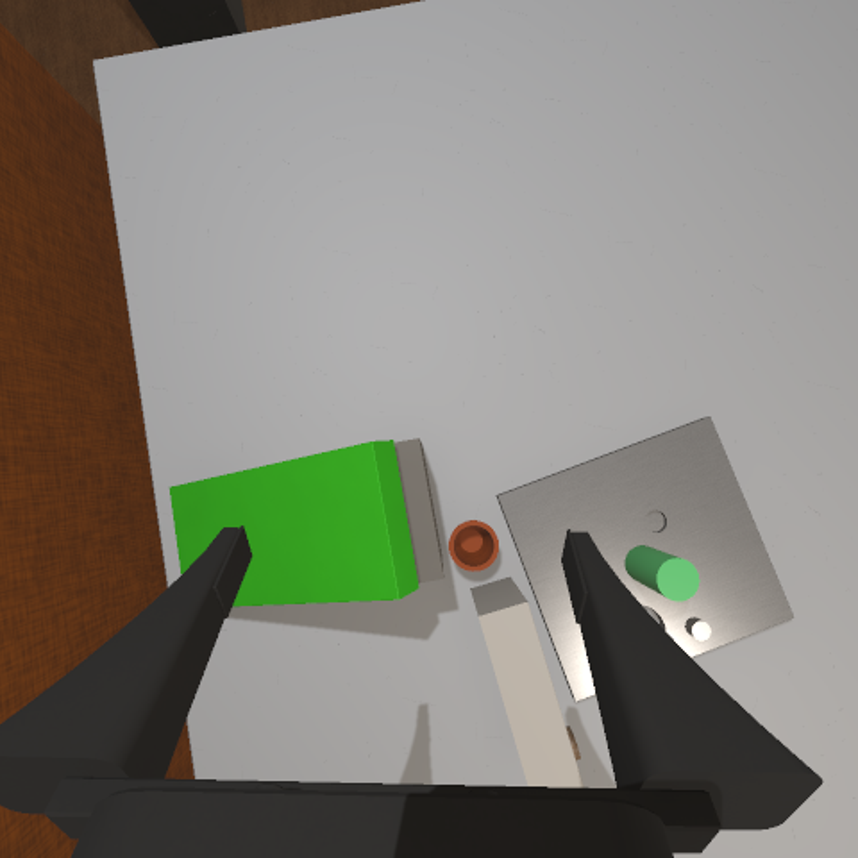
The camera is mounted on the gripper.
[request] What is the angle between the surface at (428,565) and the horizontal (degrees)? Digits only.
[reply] 0
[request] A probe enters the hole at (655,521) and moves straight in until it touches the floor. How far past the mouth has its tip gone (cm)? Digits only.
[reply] 0.6
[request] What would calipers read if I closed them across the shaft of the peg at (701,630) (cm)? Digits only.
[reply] 1.7
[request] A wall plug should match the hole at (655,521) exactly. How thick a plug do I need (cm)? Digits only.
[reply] 2.1
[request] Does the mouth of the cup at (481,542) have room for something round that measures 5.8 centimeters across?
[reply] No.
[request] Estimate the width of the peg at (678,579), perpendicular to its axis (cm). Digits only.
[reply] 3.4
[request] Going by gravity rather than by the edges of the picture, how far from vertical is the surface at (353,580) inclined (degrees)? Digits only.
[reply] 61
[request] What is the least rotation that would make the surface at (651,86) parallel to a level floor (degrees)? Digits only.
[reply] 0
